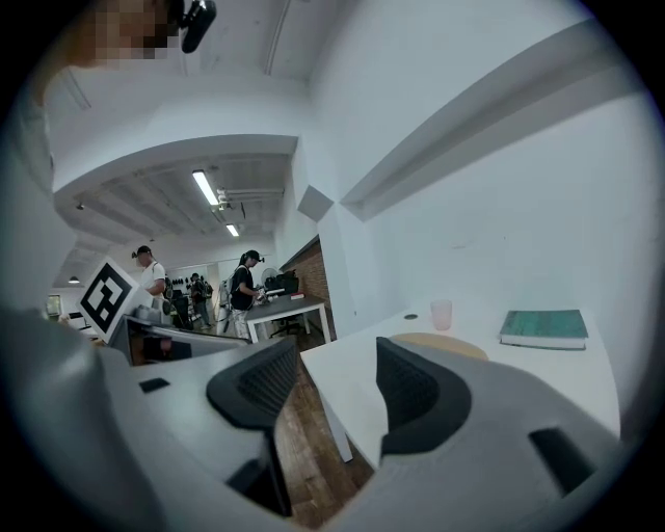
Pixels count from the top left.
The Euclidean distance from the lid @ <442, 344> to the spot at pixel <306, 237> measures 6.1 ft.
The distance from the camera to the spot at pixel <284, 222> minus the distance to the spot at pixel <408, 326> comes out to 9.3 ft.
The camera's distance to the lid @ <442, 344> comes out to 0.9 ft.
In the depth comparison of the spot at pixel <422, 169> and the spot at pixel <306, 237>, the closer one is the spot at pixel <422, 169>.
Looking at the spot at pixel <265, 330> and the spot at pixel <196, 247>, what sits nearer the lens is the spot at pixel <265, 330>.
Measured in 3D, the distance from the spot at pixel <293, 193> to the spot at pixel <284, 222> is 3.9 ft.
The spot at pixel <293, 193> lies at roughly 7.7 ft from the camera.
